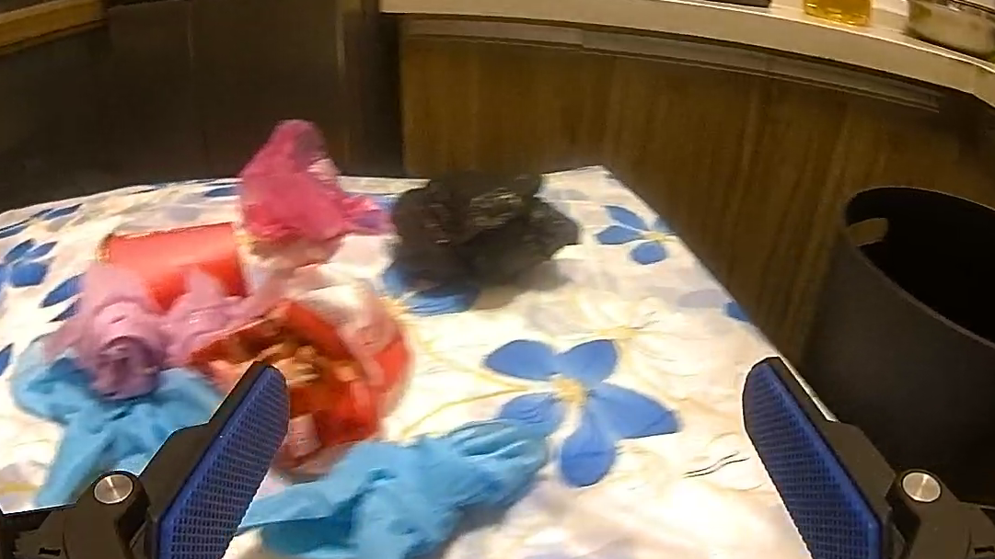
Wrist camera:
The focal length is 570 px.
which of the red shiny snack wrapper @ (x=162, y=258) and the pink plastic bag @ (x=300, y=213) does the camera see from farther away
pink plastic bag

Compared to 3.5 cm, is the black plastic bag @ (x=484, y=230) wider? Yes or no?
yes

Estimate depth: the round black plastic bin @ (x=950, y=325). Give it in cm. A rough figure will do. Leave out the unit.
20

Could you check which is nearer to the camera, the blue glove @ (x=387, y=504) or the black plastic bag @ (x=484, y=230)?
blue glove

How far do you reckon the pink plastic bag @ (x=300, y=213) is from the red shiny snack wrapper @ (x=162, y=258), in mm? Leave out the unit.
107

